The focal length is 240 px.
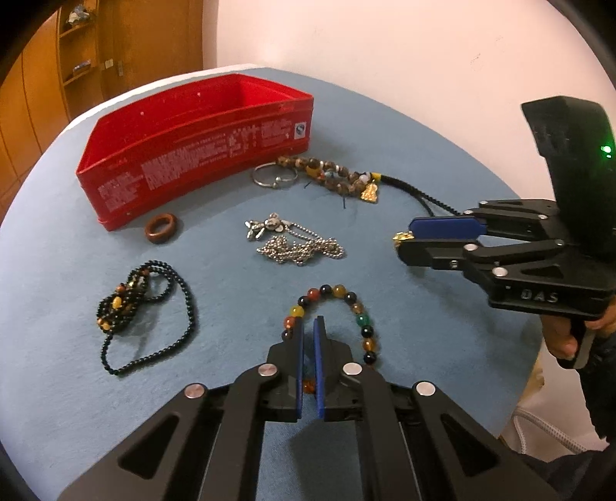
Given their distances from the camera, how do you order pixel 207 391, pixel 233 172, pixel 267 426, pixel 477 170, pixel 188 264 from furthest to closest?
pixel 477 170 → pixel 233 172 → pixel 188 264 → pixel 267 426 → pixel 207 391

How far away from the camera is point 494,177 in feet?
1.057

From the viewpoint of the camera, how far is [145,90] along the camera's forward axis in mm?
568

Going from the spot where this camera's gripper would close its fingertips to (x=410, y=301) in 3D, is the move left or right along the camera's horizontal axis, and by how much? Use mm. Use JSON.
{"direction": "right", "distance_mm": 71}

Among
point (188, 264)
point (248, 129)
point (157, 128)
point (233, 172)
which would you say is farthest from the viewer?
point (157, 128)

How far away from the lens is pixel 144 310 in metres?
0.125

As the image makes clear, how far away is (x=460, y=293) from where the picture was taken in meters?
0.157

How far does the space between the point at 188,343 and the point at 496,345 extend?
0.217 m

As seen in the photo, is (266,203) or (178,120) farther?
(178,120)

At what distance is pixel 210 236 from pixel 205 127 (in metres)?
0.094

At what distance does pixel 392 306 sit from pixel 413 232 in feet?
0.198

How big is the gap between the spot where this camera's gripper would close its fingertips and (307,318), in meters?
0.006

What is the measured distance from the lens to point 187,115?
30.2 cm

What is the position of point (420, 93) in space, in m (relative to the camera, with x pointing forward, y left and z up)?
(0.436, -0.286, 0.424)

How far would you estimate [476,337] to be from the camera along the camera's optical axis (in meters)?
0.135

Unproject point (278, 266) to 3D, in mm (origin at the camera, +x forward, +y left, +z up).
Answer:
(156, 19, -4)

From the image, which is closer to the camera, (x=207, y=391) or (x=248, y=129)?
(x=207, y=391)

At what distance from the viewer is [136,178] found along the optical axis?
0.490 ft

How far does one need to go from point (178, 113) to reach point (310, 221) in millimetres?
320

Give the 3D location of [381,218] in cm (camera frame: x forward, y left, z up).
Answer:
(19.6, -6.5, 3.7)

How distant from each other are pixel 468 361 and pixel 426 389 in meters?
0.098

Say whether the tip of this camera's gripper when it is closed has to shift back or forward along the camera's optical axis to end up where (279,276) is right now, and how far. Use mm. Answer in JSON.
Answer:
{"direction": "forward", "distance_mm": 22}

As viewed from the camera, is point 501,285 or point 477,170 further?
point 477,170

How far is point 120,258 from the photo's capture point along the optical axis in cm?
14.5

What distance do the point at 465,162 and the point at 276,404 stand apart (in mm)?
450

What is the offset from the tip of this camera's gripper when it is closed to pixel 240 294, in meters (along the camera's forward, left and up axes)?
(0.011, 0.041, 0.014)

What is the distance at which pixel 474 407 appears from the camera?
0.344 feet
